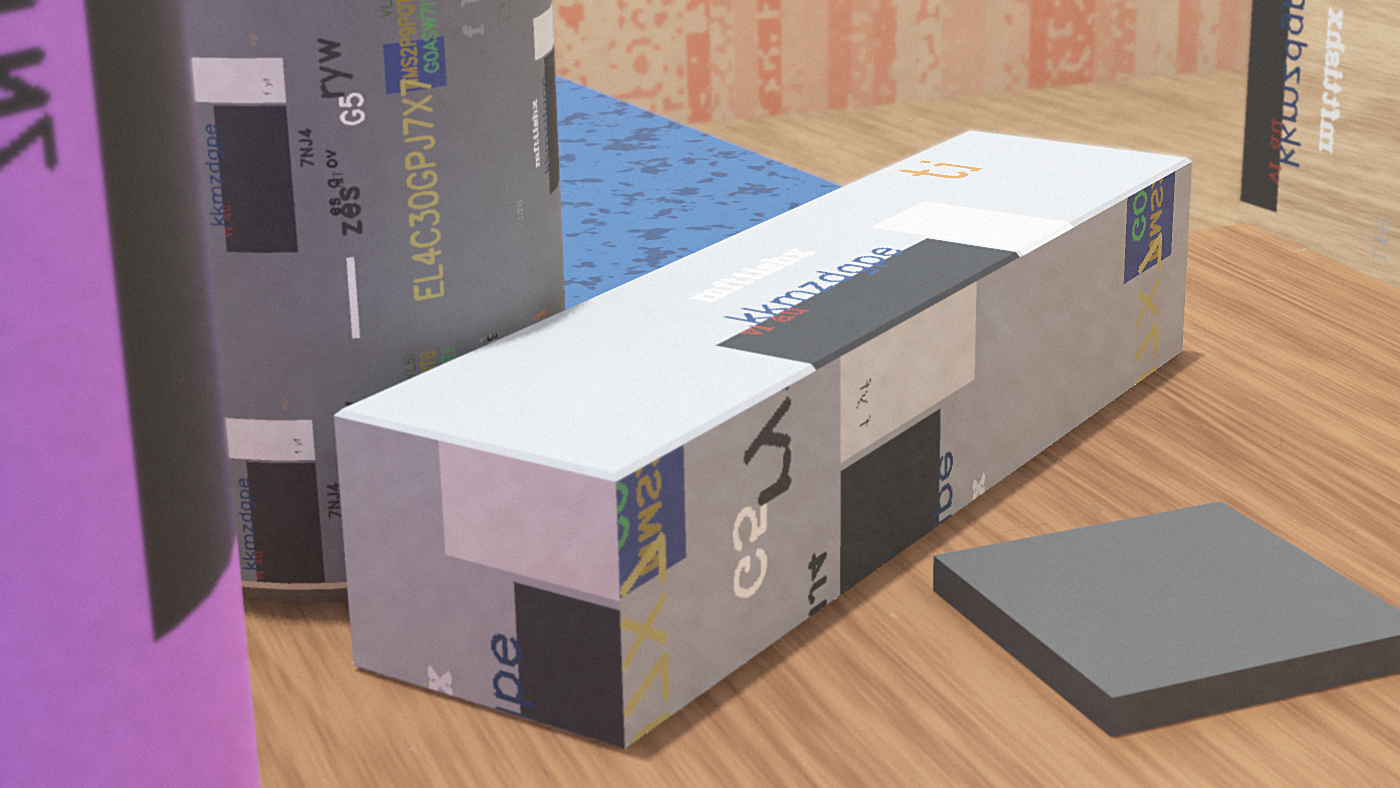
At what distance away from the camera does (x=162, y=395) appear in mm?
194

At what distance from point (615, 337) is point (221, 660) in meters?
0.145

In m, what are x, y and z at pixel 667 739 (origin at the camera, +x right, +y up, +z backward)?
(-0.004, -0.046, -0.312)

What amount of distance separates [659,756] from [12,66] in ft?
0.523

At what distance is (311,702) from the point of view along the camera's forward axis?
32.4 centimetres

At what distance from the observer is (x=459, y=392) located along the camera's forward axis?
0.325 metres

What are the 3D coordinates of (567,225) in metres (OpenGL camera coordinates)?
(-0.031, 0.040, -0.554)

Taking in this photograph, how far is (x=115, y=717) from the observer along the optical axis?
193 millimetres

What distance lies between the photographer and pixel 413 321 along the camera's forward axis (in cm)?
34.0

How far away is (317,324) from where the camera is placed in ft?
1.101

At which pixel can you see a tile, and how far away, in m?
(1171, 615), 0.331 m

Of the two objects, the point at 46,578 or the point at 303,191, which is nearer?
the point at 46,578

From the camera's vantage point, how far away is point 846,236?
1.296 feet

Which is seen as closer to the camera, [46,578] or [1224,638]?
[46,578]

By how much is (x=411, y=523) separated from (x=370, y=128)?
0.185ft

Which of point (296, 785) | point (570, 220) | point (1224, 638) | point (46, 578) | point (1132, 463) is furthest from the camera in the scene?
point (570, 220)

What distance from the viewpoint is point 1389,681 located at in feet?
1.060

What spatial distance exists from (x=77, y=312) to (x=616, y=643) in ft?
0.435
